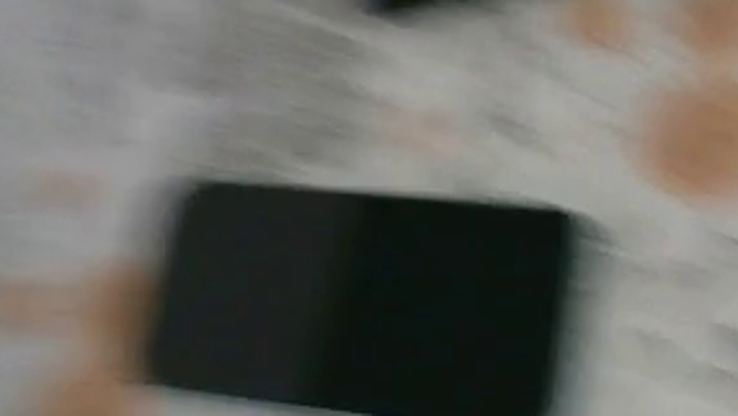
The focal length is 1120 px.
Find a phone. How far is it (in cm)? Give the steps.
Position in the image: (349, 301)
Endpoints: (346, 412), (376, 195)
Apparent size = √((376 - 346)² + (412 - 195)²) = 219 px
True size ≈ 7.0 cm
Depth = focal length × true size / apparent size = 1120 × 7.0 / 219 = 35.8 cm
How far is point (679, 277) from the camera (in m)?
0.328
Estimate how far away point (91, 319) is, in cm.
38.5
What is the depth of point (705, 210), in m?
0.330
